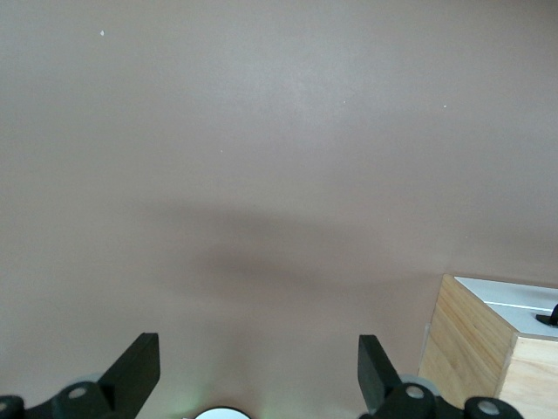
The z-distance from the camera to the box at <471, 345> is 0.517 meters.
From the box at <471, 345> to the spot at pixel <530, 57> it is 0.465 meters.
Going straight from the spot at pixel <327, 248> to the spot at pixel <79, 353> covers 0.533 meters.
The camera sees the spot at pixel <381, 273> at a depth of 0.620 meters.
